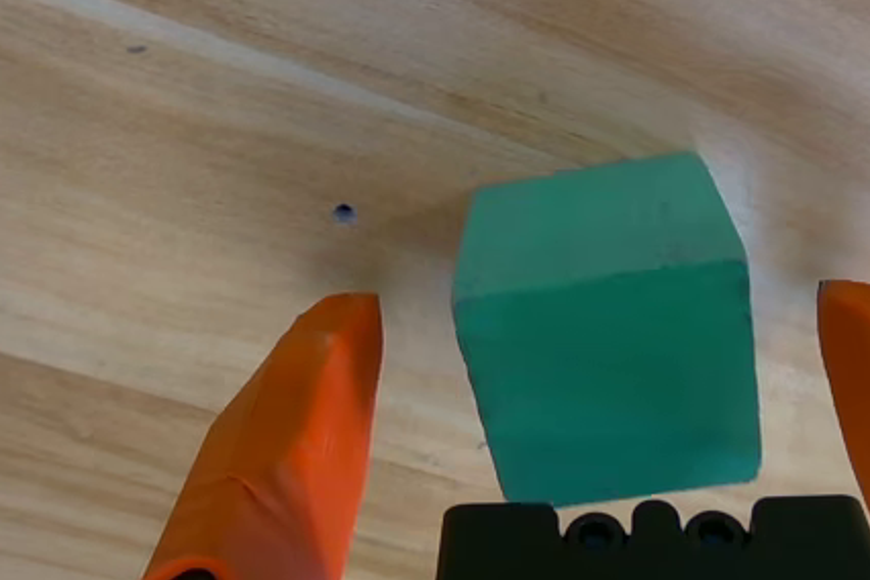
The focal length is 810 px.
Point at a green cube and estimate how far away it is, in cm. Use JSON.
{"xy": [605, 325], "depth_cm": 11.1}
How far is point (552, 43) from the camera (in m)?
0.13
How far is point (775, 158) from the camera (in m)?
0.14
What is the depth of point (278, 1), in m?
0.13
